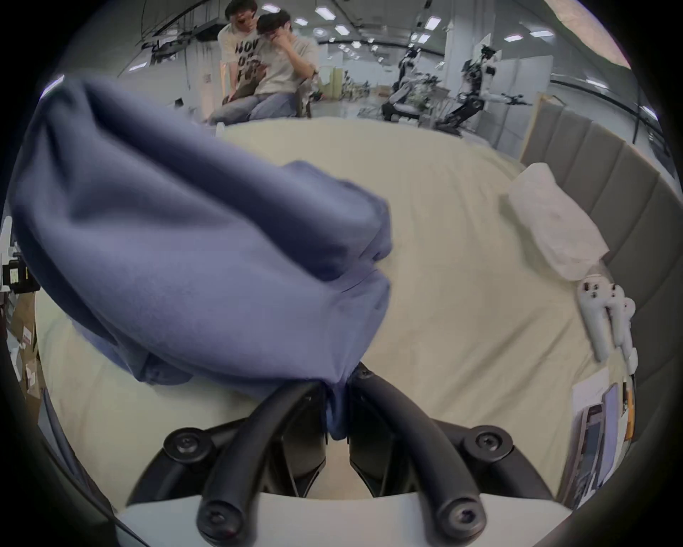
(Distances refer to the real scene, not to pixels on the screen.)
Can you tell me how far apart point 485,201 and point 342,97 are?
6882 millimetres

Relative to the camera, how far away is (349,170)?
310 millimetres

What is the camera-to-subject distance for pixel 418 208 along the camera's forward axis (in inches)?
9.77

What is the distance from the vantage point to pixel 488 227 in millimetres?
235

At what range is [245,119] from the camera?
0.93m

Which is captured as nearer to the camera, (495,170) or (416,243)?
(416,243)

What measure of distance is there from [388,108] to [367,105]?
1.79 metres

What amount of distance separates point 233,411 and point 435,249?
0.765ft

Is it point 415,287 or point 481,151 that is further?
point 481,151

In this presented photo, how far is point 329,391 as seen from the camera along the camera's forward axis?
8.5 centimetres

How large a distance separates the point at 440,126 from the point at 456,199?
2300mm

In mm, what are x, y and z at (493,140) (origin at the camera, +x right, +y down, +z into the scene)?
(2367, -2086, 2104)

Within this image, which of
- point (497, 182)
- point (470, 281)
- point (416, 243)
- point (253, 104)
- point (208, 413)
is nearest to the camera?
point (208, 413)

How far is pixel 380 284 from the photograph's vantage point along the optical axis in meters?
0.17

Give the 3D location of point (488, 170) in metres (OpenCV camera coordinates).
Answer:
(0.390, -0.275, 0.396)

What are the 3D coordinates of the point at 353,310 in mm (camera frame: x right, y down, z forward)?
(8, 25, 139)

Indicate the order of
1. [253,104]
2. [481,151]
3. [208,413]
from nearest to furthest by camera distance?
[208,413], [481,151], [253,104]

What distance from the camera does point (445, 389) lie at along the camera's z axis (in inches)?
4.62

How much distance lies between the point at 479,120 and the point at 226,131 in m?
4.18

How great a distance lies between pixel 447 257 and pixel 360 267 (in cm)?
10.0

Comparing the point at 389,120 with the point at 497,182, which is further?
the point at 389,120

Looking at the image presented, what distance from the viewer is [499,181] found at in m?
0.36

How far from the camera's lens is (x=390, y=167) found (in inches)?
12.88
